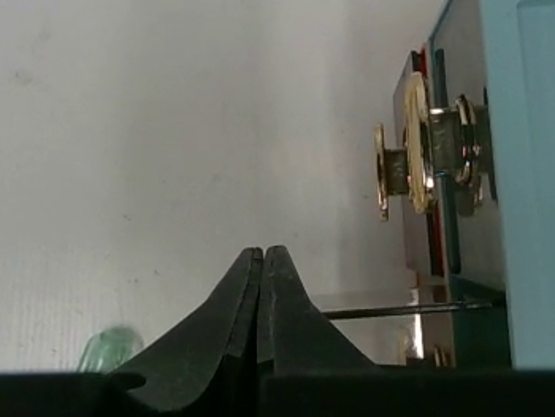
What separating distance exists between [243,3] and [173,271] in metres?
0.130

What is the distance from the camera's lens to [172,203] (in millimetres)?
291

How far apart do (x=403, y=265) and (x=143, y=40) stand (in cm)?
16.1

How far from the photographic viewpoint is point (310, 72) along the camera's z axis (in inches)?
11.41

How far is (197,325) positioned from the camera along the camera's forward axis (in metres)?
0.098

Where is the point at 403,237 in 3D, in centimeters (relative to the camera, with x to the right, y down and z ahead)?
(5.7, 1.3, 28.2)

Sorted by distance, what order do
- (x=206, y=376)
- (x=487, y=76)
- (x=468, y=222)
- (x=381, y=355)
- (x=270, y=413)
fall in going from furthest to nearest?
1. (x=381, y=355)
2. (x=468, y=222)
3. (x=487, y=76)
4. (x=206, y=376)
5. (x=270, y=413)

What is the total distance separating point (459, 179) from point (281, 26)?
0.151 meters

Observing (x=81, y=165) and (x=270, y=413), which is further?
(x=81, y=165)

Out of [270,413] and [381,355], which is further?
[381,355]

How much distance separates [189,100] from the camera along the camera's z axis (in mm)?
293

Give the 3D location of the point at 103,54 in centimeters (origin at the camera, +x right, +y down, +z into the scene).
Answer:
(-8.3, -7.4, 29.7)

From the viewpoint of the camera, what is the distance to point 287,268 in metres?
0.130

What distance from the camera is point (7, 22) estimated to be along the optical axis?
30.2 cm

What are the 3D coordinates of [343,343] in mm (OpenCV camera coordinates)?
(9, 19, 89)

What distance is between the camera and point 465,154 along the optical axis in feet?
0.537

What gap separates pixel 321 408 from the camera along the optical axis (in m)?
0.033

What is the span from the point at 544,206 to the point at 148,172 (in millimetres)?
198

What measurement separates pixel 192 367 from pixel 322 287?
8.13 inches

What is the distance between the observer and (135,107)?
0.968 feet

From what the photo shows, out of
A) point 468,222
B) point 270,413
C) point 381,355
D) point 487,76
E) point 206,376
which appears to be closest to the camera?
point 270,413

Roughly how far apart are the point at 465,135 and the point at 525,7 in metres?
0.036

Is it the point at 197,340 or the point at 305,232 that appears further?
the point at 305,232
